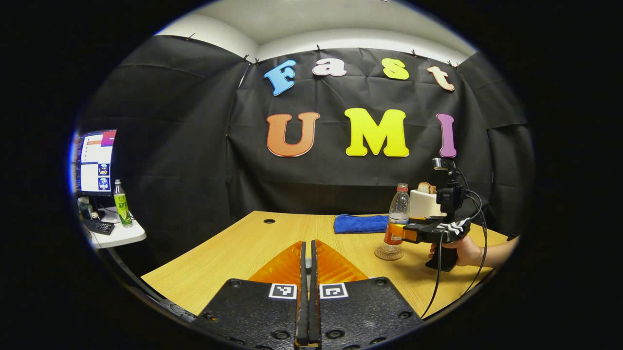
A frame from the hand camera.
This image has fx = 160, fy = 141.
Camera-to-spot at pixel (422,160) range? Measure in meters. Number only.
0.66
Give the depth of the spot at pixel (357,210) relative to the camera. Measure in meters. Number only.
0.74
Range to the spot at pixel (222,249)? Measure in meters. Number only.
0.35
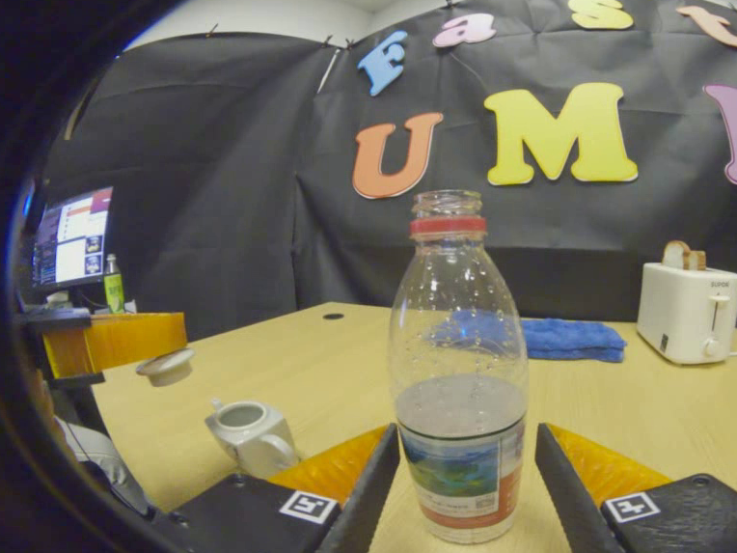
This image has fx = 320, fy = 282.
Camera-to-spot at pixel (698,255) range? Measure in meters. Number only.
0.28
Give the depth of the white toaster near (688,311) relative to the camera. Measure in meters. Number only.
0.26
Range to the spot at pixel (502,383)? Measure in meters. Number only.
0.10
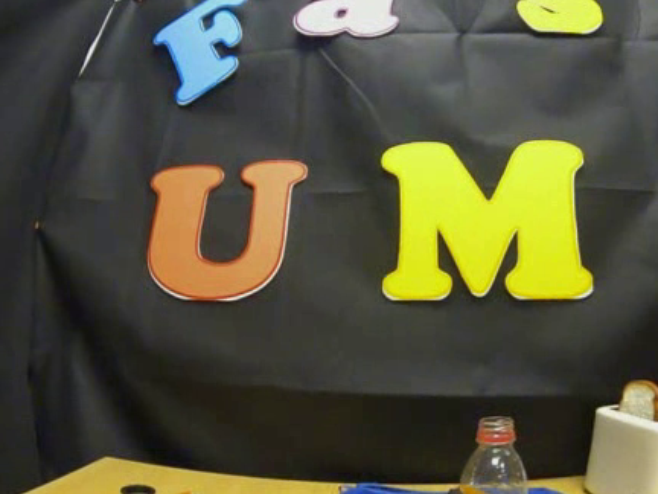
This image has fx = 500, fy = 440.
Camera-to-spot at pixel (454,336) range? Measure in meters. Number only.
0.71
Give the depth of the spot at pixel (250,474) relative to the camera. Measure in meters. Number only.
0.72
Range to the spot at pixel (328,352)? Measure in meters. Number only.
0.74
